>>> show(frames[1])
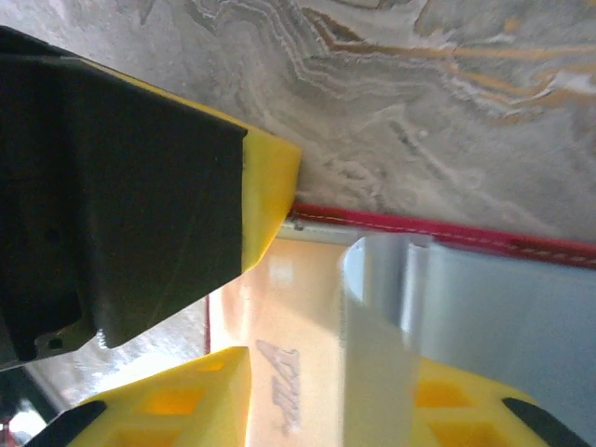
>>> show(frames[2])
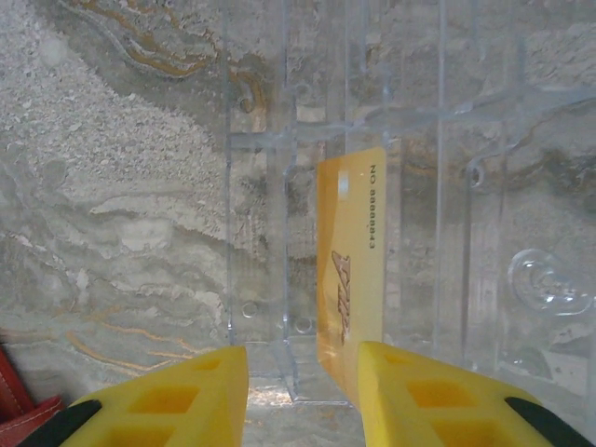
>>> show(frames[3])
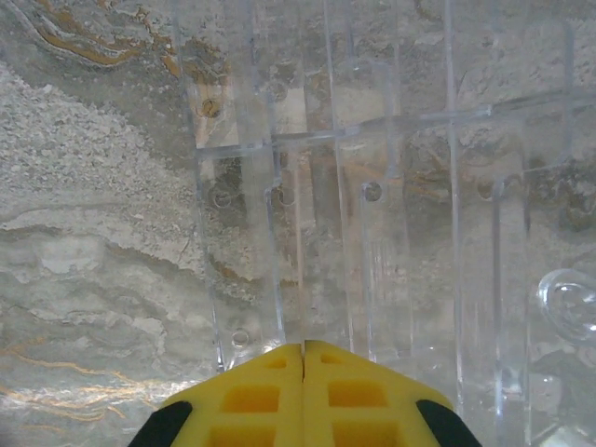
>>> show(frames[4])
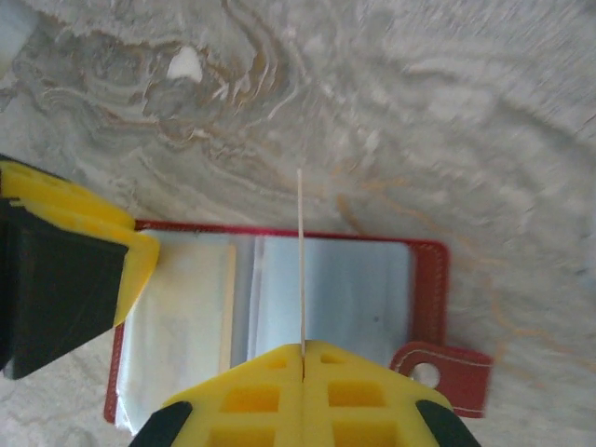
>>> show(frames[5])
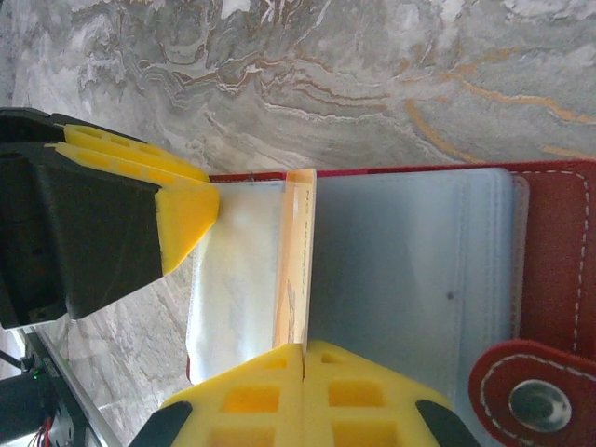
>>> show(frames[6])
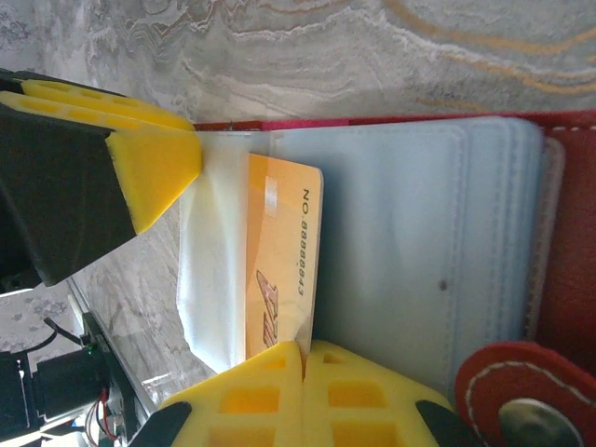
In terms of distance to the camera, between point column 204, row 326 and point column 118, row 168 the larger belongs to point column 204, row 326.
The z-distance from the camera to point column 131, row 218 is 4.8 inches.
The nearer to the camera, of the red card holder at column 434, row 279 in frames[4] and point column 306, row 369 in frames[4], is point column 306, row 369 in frames[4].
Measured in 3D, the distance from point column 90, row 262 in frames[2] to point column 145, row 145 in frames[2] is 2.4 inches.
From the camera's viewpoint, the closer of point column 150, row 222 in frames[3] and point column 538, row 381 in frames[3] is point column 150, row 222 in frames[3].
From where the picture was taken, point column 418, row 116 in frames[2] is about 7.0 inches away.
